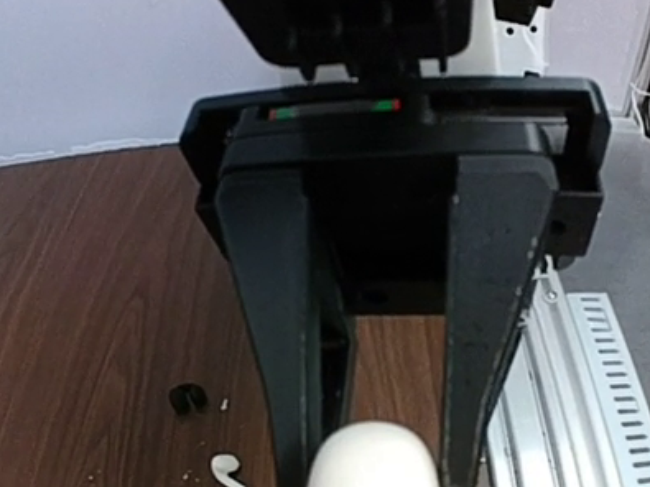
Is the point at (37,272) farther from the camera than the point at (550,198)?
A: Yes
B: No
A
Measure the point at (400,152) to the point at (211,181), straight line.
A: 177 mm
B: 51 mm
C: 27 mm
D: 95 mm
B
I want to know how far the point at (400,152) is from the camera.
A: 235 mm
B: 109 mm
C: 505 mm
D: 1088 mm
B
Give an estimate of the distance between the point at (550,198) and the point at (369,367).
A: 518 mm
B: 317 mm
B
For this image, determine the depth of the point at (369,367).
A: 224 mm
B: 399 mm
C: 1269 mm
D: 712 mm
B
